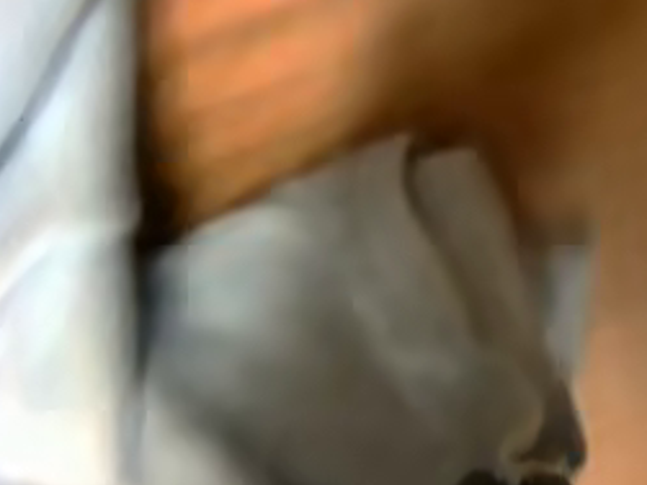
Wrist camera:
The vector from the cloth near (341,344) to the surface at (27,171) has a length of 0.059 meters.
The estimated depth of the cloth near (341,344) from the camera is 0.139 meters.
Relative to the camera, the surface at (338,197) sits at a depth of 0.131 meters.
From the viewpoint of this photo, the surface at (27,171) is 0.150 meters away.
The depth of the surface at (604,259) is 0.140 meters.
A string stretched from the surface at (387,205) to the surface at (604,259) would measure 0.041 meters.
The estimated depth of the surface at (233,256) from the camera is 0.142 meters.
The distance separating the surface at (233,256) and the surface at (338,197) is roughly 0.021 meters.
